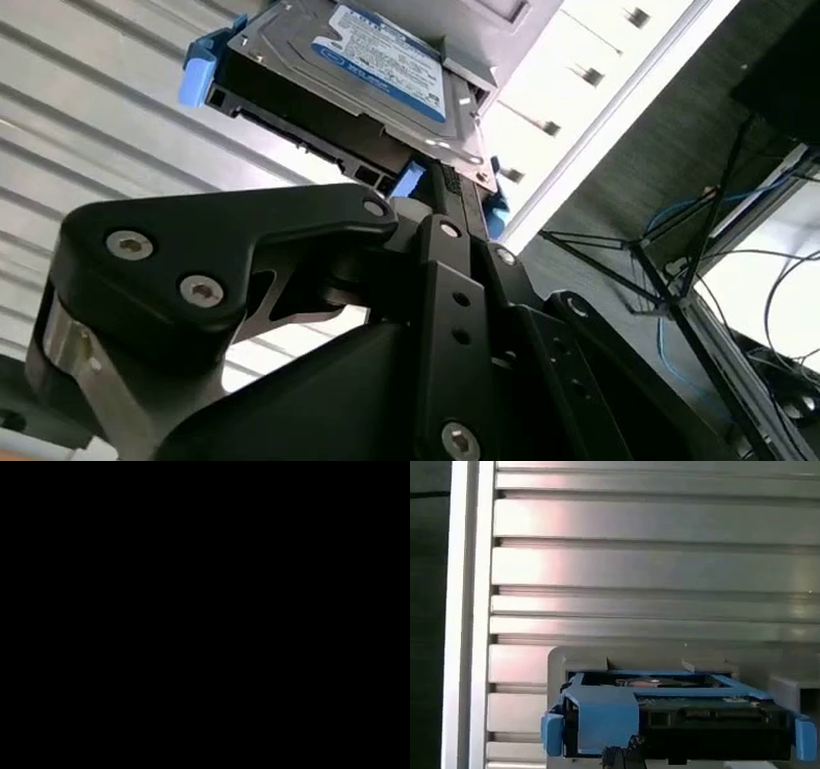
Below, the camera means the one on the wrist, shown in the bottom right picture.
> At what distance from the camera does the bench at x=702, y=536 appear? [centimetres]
Maybe 33.8 cm.
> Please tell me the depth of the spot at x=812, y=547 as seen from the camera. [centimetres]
Maybe 34.1 cm.
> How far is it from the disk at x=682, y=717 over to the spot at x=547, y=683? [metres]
I'd say 0.170 m.
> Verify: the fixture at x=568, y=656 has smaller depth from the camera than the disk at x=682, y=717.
no
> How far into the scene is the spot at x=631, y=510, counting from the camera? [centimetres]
The depth is 33.6 cm.
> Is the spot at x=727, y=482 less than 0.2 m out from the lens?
no
